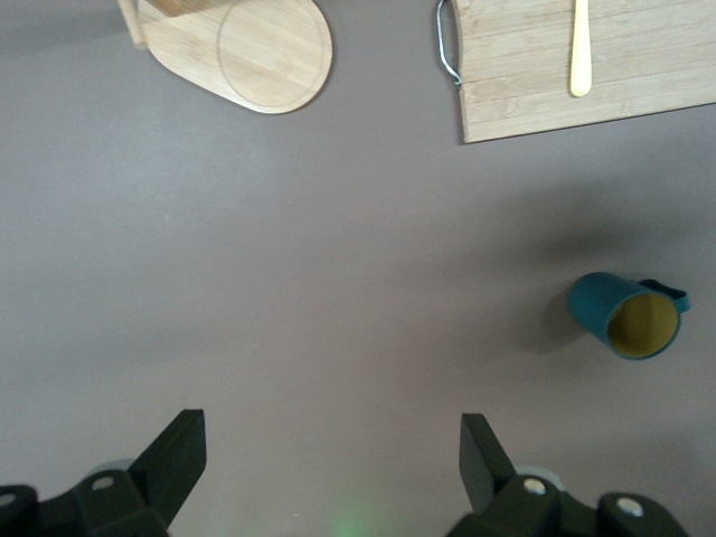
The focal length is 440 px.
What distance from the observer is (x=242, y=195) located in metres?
0.53

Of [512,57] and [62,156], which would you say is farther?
[62,156]

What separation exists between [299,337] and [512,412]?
1.033 feet

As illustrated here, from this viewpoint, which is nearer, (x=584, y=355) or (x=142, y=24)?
(x=142, y=24)

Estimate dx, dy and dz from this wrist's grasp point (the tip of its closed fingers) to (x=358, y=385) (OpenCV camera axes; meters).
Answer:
(0.006, 0.091, 0.427)

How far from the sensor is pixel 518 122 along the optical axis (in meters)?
0.50

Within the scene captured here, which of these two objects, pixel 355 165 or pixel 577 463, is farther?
pixel 577 463

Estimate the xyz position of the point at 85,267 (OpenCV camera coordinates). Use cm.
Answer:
(-35.2, -0.7, 55.0)

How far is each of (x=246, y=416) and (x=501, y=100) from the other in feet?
1.71

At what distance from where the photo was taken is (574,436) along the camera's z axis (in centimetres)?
61.3

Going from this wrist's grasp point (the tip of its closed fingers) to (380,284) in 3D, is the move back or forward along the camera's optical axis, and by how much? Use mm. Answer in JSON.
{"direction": "forward", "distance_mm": 394}

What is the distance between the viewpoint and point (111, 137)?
1.683 feet

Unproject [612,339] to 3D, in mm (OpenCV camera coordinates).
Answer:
(307, 81, 526)

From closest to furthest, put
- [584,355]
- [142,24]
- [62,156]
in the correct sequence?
[142,24], [62,156], [584,355]

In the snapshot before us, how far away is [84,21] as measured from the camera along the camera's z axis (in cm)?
48.5

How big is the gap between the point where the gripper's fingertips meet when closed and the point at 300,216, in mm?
401

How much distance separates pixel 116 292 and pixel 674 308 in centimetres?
66.7

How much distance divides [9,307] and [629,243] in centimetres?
80.6

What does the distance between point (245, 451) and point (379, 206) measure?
39.3cm

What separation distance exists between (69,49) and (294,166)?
0.932ft

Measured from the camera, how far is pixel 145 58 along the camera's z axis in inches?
19.43

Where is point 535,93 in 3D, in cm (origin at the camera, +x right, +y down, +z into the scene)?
(19.7, -20.4, 48.8)

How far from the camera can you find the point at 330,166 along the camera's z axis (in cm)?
52.3

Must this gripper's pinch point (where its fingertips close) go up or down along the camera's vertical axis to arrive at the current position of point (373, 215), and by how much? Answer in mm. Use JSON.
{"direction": "up", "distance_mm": 134}

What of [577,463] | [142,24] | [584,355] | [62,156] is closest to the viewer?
[142,24]

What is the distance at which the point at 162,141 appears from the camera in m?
0.52

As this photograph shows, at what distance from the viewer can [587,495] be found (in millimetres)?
636
